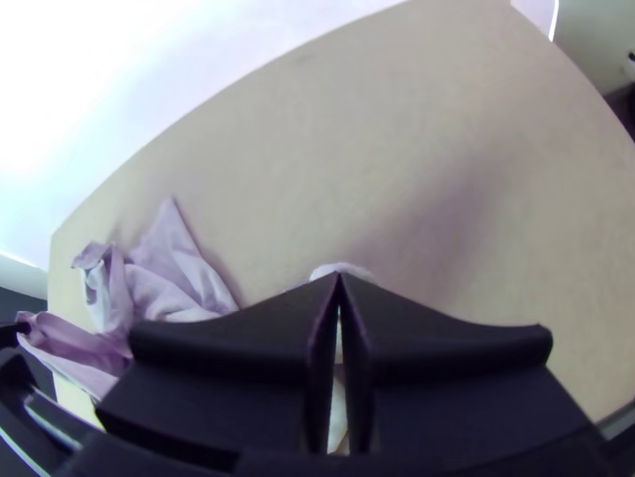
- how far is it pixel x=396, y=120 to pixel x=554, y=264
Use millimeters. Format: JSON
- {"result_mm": 209}
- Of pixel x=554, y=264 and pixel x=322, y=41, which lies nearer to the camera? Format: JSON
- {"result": "pixel x=554, y=264"}
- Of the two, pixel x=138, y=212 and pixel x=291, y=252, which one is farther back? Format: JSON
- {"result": "pixel x=138, y=212"}
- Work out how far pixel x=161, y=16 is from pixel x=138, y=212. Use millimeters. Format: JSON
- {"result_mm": 311}
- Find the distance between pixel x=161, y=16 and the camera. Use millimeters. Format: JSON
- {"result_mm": 305}
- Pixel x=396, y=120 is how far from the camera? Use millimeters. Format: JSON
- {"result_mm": 288}
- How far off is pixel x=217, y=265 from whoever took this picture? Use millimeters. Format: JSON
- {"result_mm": 338}
